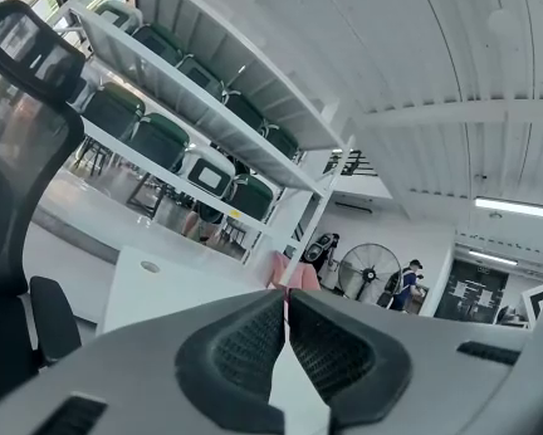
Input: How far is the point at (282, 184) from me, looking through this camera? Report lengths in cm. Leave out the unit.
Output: 188.7
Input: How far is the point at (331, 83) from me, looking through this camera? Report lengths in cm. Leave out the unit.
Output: 192.4
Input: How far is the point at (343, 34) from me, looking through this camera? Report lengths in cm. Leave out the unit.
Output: 136.5
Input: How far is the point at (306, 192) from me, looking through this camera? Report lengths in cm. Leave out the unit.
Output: 198.4
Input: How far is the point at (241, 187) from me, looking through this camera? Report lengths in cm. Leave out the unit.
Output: 123.3
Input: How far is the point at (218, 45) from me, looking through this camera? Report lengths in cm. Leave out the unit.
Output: 97.6
